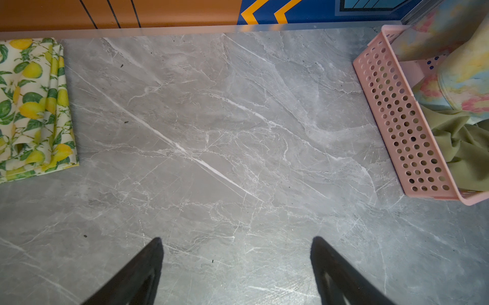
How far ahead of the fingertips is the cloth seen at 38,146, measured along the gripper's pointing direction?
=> approx. 5.0 inches
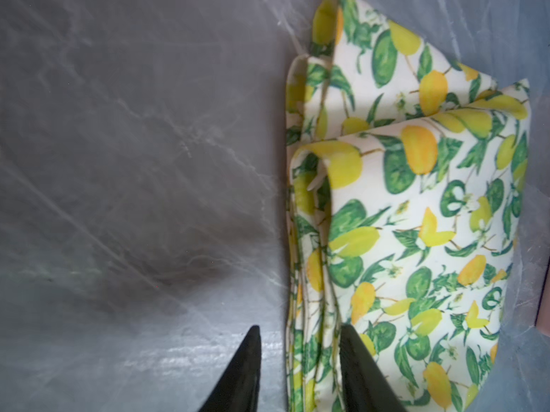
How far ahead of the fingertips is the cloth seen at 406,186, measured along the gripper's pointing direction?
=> approx. 1.3 inches
